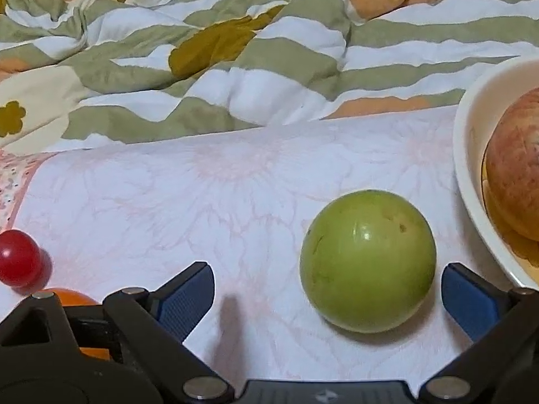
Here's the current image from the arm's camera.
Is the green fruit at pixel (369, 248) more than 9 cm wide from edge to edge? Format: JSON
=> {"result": false}
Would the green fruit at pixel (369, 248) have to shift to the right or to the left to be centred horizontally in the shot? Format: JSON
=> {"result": "left"}
